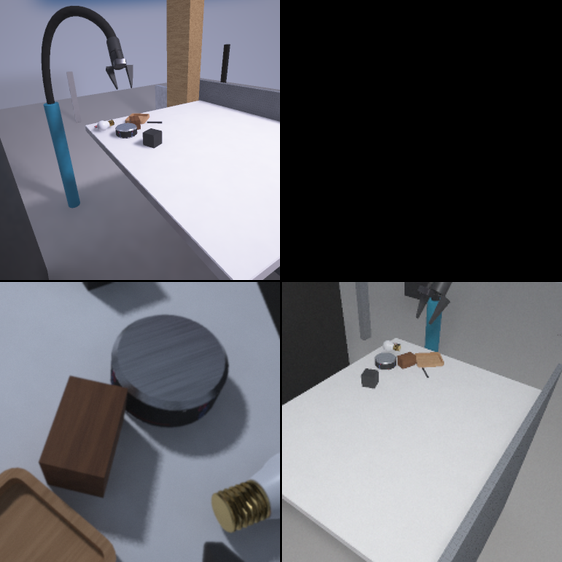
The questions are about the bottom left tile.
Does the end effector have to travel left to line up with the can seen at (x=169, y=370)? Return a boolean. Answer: false
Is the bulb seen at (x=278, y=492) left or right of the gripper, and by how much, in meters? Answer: right 0.105 meters
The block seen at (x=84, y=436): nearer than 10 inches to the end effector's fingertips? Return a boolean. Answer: true
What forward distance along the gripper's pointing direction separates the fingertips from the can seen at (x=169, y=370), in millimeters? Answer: 182 millimeters
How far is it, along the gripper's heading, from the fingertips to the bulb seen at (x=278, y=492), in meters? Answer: 0.128 meters
